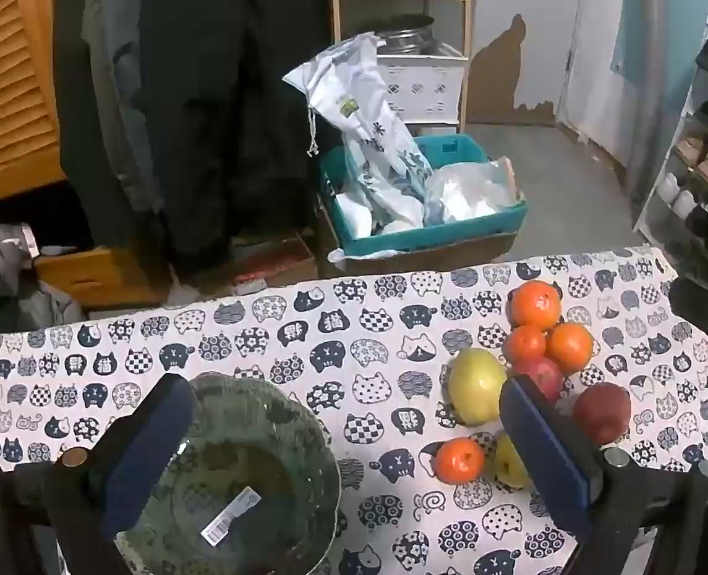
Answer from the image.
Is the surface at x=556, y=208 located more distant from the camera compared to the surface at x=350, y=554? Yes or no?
yes

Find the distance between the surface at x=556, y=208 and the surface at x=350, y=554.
about 1.329m

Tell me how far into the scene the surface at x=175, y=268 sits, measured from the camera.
about 0.908m

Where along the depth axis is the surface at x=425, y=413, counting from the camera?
about 0.381m

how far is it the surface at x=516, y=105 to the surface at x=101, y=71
about 1.804m

